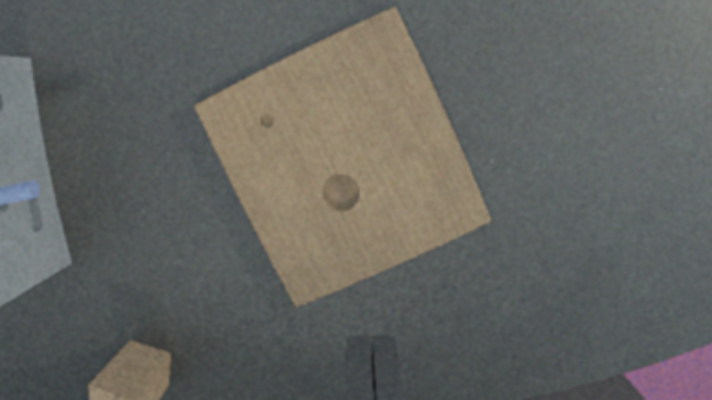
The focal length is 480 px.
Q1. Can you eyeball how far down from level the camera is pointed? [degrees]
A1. 78°

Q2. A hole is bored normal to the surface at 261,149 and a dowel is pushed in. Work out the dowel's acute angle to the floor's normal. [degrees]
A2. 0°

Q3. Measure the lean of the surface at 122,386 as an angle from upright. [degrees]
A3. 1°

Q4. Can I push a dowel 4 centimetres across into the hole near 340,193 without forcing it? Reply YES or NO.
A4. NO

